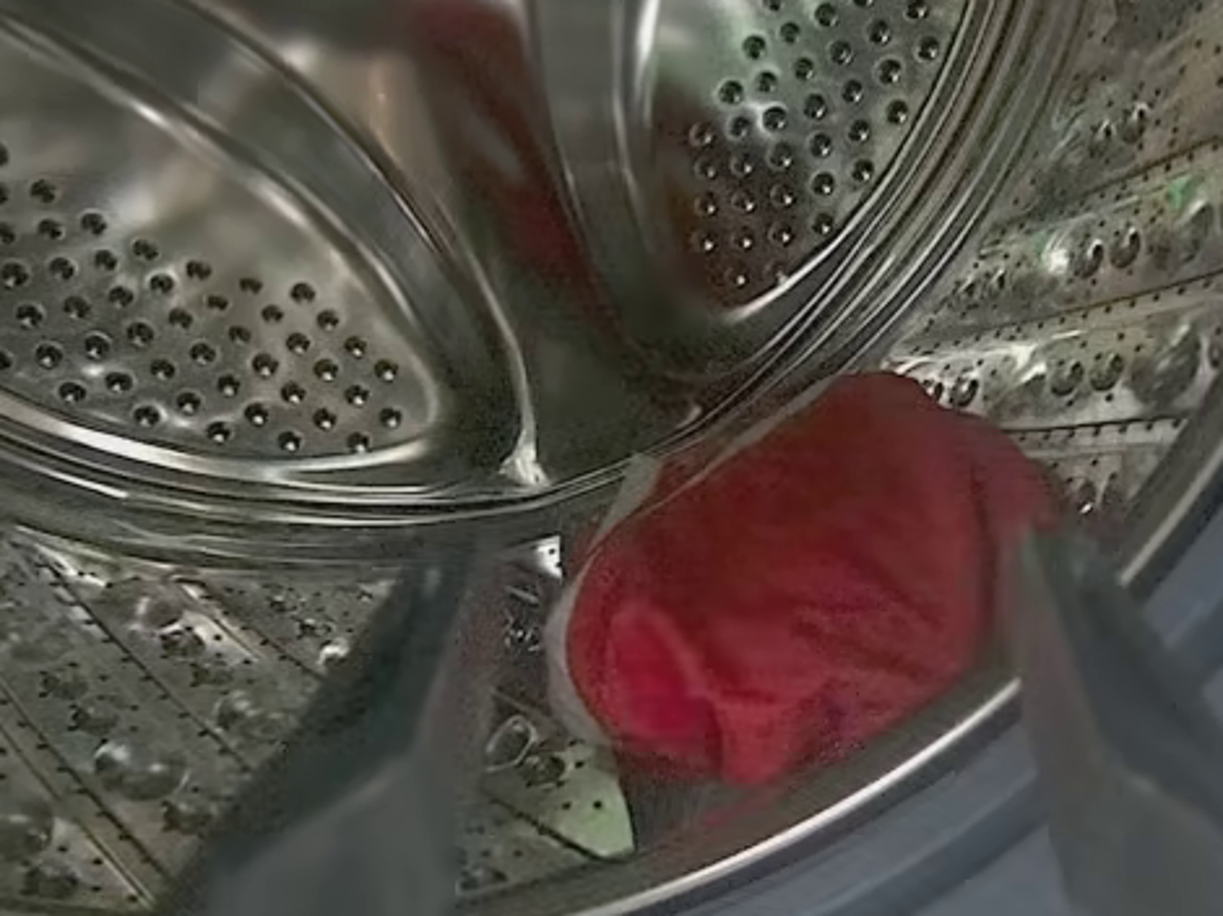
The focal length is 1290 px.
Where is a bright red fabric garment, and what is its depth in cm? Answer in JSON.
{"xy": [815, 628], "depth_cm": 35.9}
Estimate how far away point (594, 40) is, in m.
0.466
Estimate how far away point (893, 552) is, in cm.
37.8
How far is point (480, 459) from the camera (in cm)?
55.5
